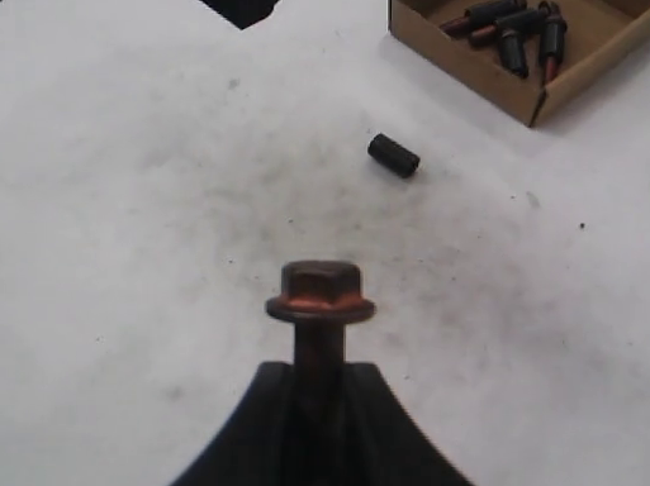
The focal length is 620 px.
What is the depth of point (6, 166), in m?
0.495
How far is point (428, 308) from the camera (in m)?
0.424
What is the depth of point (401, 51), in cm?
55.7
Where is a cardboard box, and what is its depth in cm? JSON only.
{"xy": [616, 3], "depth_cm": 55.8}
